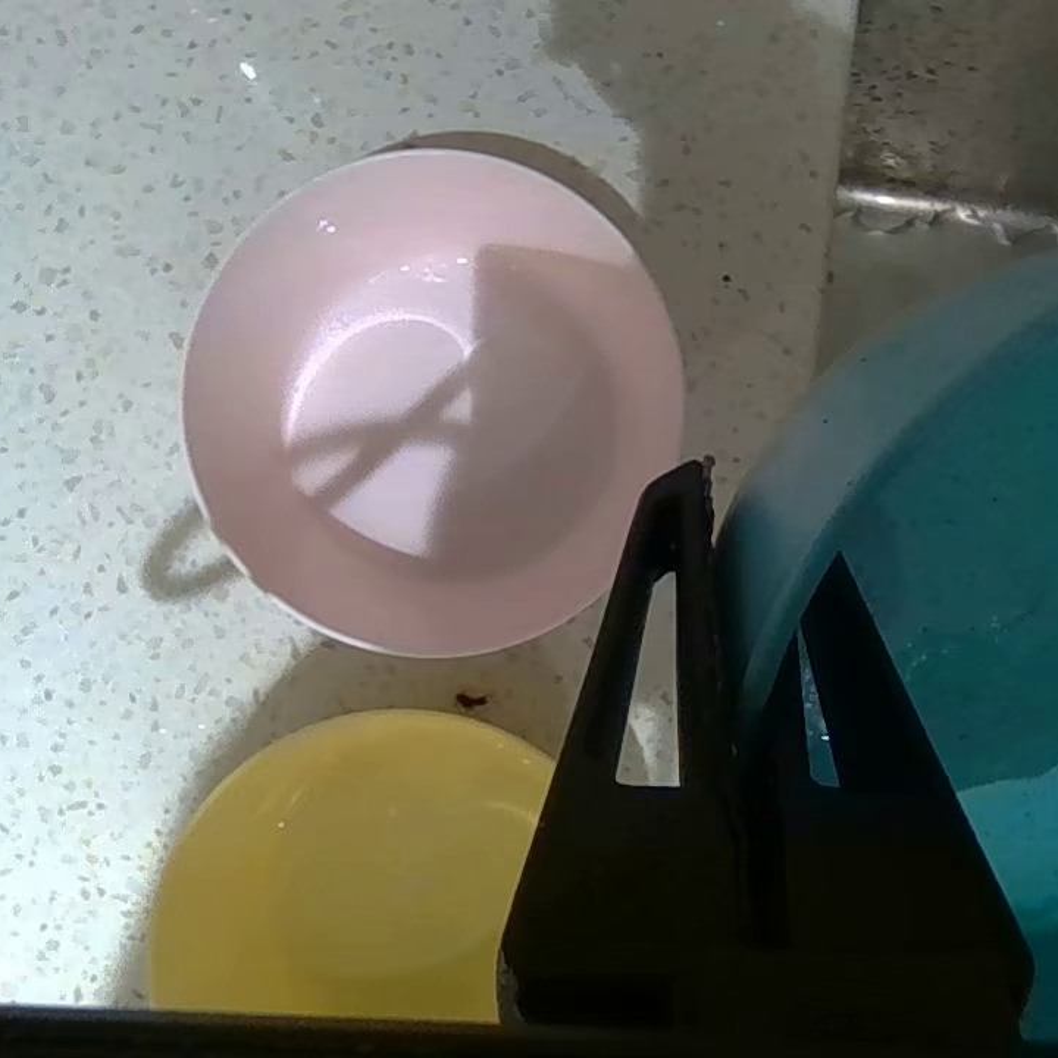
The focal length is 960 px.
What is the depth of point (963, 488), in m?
0.141
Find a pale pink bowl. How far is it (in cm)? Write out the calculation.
Location: (435, 357)
Edges: (308, 620), (550, 179)
Apparent size = √((550 − 308)² + (620 − 179)²) = 503 px
Real size ≈ 12.1 cm
Depth = focal length × real size ÷ apparent size = 960 × 12.1 ÷ 503 = 23.1 cm
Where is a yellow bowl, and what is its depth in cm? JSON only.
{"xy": [344, 869], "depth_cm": 26.9}
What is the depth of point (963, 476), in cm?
14.0
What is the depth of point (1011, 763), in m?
0.157
